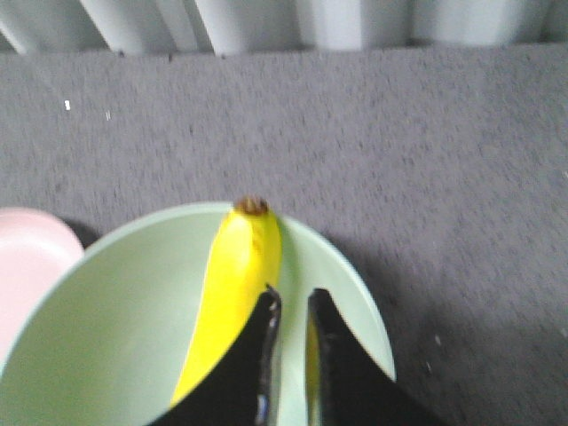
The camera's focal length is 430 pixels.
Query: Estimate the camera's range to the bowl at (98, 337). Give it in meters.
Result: The camera is 0.266 m from the bowl at (98, 337).
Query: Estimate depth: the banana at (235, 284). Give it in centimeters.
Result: 22.6 cm or so.
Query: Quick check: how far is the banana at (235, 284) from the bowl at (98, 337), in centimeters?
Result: Around 10.4 cm.
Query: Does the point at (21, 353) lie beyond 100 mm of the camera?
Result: yes
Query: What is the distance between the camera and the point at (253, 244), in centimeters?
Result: I'd say 22.0 cm.
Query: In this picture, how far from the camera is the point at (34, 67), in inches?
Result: I'd say 20.9 in.
